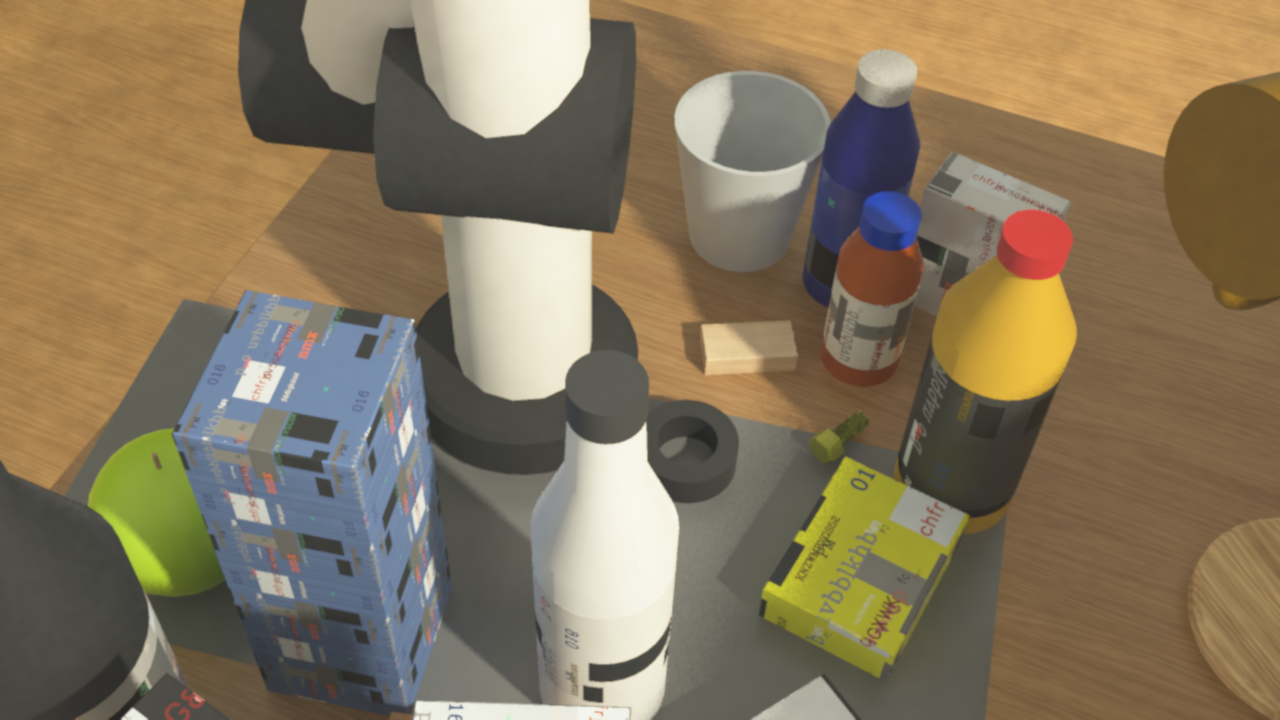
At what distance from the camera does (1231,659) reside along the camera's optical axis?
698 millimetres

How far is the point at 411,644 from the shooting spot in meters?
0.660

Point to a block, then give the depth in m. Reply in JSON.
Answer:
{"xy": [748, 347], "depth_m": 0.813}

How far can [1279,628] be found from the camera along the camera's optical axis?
0.709m

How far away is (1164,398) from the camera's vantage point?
0.816 meters

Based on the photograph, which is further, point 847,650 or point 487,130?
point 847,650

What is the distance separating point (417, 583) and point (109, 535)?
0.540 ft

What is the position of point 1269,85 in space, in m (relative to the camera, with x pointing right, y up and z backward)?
(0.238, 0.104, -0.550)

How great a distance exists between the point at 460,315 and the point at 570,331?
56 mm

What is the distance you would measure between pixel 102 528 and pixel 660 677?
0.261 metres

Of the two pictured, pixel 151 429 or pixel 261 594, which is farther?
pixel 151 429

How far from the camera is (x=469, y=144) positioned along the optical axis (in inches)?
24.18

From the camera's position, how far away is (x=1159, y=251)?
88.9 cm

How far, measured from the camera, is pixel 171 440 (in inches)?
27.17

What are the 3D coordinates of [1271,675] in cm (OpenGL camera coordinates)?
(30.0, -15.0, -69.3)

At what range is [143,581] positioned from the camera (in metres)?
0.680

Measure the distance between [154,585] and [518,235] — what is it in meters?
0.237

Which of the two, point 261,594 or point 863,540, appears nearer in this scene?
point 261,594
